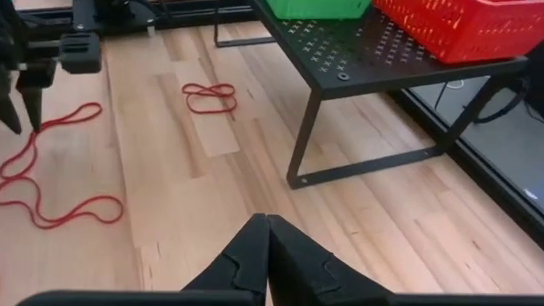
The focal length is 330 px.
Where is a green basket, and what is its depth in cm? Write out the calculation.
Location: (319, 5)
Edge pixels: (268, 4), (369, 4)
Size in pixels = 369 - 268 = 101 px
True size ≈ 9.7 cm
Depth = focal length * true size / size in pixels = 330 * 9.7 / 101 = 31.7 cm
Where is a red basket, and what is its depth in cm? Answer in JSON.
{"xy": [473, 24], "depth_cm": 24.0}
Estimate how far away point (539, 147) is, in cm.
171.9
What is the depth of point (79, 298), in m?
0.034
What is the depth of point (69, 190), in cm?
33.2
